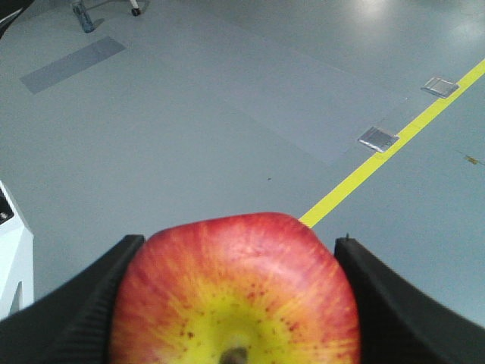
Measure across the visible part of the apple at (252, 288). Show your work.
Real size ≈ 5.2 cm
Edge pixels: (119, 288), (350, 288)
Size in pixels = 350 - 119 = 231 px
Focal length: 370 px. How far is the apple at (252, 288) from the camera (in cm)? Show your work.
Depth = focal length * real size / size in pixels = 370 * 5.2 / 231 = 8.3 cm
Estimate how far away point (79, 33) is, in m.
2.533
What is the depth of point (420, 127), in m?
1.544
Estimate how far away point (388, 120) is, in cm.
160.0
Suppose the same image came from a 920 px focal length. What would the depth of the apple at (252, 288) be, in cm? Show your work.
Depth = focal length * real size / size in pixels = 920 * 5.2 / 231 = 20.7 cm
